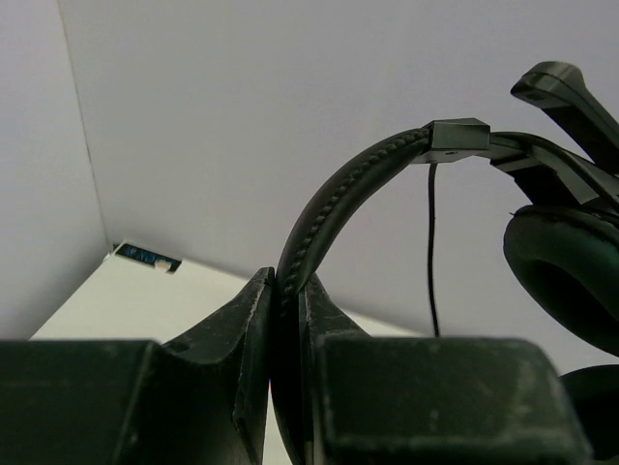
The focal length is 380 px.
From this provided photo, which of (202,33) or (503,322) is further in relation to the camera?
(503,322)

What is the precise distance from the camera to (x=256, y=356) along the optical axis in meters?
0.094

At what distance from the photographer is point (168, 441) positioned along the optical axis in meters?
0.045

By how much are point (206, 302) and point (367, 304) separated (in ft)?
0.864

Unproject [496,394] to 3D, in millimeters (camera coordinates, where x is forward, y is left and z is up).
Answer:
(32, -16, -13)

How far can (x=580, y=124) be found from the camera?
0.443ft

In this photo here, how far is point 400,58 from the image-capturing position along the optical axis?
0.402m

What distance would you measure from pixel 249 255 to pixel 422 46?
0.392m

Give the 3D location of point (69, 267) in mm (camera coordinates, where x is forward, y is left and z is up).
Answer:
(594, 368, -50)

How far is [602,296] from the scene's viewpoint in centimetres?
14.3

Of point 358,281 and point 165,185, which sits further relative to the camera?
point 358,281

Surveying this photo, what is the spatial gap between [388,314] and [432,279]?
0.108 metres

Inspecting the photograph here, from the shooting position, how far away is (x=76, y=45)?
1.522ft

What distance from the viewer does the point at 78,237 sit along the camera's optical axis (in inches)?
23.45

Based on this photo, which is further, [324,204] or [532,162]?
[532,162]

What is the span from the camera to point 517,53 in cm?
37.5

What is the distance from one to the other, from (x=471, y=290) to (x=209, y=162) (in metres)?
0.428
